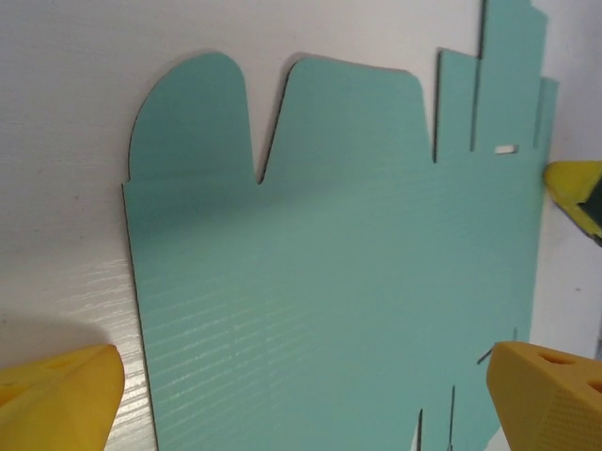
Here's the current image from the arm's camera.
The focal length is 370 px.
> gap between jaw tips and the teal sheet at pixel (329, 282)?
1. 3.5 cm
2. 5.2 cm
2
